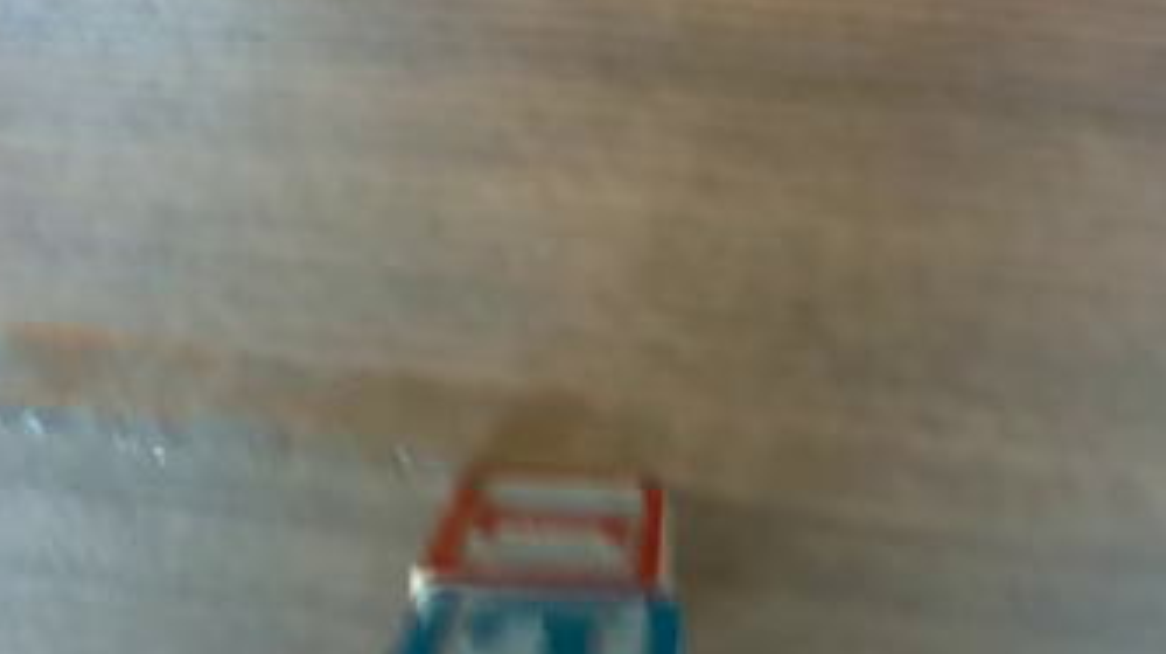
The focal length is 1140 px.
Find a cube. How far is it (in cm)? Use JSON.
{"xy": [533, 529], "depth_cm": 14.7}
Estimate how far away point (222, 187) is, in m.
0.150
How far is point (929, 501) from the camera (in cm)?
15.5
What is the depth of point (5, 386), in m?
0.166
